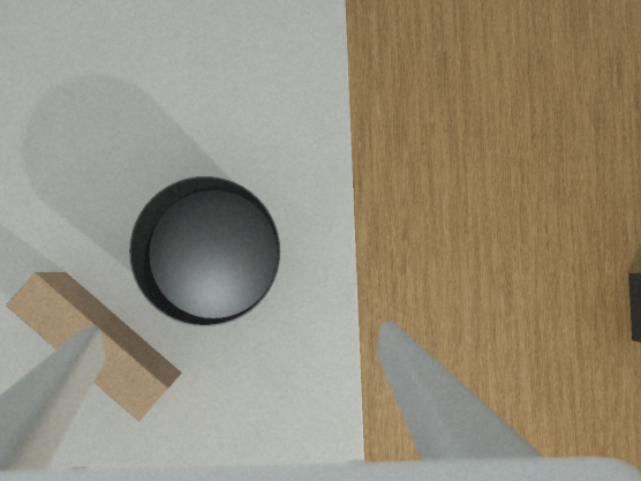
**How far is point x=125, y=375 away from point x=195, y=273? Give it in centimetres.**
around 11.8 cm

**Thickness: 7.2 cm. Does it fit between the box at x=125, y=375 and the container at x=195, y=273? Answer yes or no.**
no

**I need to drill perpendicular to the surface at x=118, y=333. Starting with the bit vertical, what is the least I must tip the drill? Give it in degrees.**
around 90 degrees

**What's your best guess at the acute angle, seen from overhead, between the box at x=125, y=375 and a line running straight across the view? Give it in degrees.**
around 41 degrees

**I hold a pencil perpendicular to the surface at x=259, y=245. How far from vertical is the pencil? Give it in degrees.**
around 0 degrees

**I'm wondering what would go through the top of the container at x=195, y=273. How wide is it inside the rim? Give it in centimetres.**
around 12.7 cm

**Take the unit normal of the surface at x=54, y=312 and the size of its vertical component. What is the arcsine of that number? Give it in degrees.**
around 90 degrees

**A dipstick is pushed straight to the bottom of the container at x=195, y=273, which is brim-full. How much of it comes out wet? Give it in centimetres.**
around 6.3 cm

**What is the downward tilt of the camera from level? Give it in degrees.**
around 83 degrees

